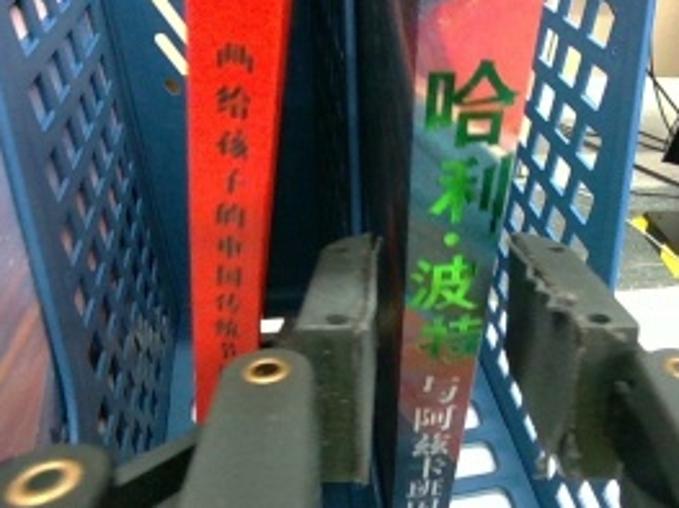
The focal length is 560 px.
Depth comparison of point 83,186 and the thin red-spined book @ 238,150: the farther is point 83,186.
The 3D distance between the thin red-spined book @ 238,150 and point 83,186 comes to 14 cm.
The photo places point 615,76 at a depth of 16 cm.
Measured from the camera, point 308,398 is 6 cm away.
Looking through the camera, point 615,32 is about 16 cm away.
